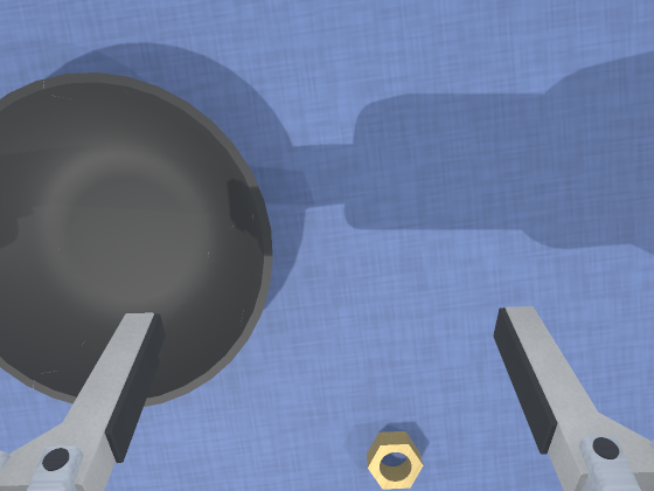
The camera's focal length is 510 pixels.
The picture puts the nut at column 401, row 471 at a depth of 21.0 centimetres.
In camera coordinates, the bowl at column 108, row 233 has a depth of 19.8 centimetres.
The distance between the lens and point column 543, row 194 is 19.5 centimetres.
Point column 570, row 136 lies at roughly 19.1 centimetres from the camera.
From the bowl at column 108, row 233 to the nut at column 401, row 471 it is 15.1 centimetres.
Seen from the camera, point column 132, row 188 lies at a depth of 19.5 centimetres.
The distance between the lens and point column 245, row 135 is 19.5 centimetres.
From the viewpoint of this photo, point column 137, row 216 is 19.7 centimetres away.
